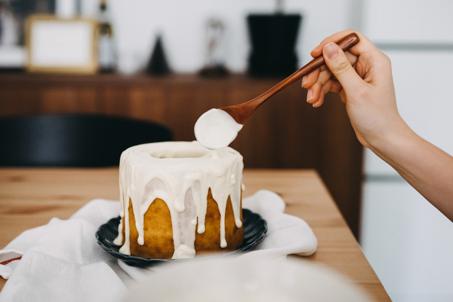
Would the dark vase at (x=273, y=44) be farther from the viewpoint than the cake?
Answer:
yes
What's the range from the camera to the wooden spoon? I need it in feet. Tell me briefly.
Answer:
Roughly 2.2 feet from the viewpoint.
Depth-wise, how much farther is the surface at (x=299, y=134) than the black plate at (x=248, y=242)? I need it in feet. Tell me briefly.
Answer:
2.6 feet farther.
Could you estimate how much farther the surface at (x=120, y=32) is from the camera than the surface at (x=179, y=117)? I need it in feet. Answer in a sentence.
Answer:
That's about 0.7 feet.
